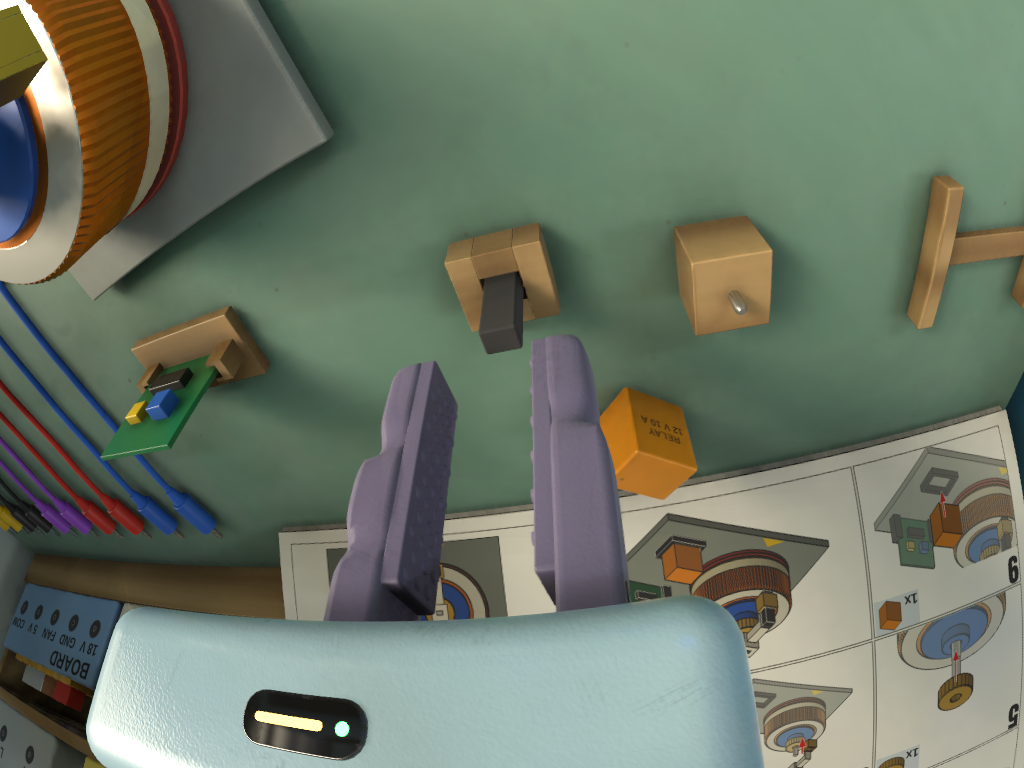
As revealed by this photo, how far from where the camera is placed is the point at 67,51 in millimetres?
61

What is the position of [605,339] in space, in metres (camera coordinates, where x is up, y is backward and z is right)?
(0.015, -0.177, 0.032)

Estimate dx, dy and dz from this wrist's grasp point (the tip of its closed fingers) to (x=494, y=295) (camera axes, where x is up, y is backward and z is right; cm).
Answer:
(2.0, -2.2, -1.0)

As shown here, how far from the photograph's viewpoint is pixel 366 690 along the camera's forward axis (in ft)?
0.172

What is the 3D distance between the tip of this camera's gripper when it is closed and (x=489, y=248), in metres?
0.043

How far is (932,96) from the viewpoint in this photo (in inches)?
4.07

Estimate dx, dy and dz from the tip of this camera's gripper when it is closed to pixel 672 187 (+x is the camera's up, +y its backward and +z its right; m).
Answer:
(0.052, -0.018, 0.041)

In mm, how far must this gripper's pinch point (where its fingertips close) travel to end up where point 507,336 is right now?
16

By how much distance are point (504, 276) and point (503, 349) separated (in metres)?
0.025

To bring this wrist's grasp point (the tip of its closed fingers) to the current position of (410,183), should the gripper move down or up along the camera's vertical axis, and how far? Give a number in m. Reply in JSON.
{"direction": "up", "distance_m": 0.053}

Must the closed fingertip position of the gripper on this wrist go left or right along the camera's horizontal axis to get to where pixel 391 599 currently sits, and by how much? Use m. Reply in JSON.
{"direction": "left", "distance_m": 0.026}

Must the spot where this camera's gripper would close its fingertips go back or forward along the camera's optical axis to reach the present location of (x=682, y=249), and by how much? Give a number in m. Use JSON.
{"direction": "forward", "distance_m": 0.019}

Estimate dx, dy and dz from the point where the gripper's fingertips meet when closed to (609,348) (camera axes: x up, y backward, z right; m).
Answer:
(0.008, -0.061, 0.029)

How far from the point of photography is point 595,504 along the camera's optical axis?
0.078 metres

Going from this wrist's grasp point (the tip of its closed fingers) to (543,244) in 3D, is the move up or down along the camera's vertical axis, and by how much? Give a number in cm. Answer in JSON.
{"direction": "up", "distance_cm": 3.6}

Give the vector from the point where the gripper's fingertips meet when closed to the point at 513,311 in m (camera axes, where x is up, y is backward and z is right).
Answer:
(0.015, -0.014, -0.005)

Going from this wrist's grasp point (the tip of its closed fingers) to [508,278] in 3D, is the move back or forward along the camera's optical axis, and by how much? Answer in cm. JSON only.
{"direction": "forward", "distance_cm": 2.7}

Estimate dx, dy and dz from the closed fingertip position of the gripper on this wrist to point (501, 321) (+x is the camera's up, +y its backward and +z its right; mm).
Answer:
(12, -13, -8)
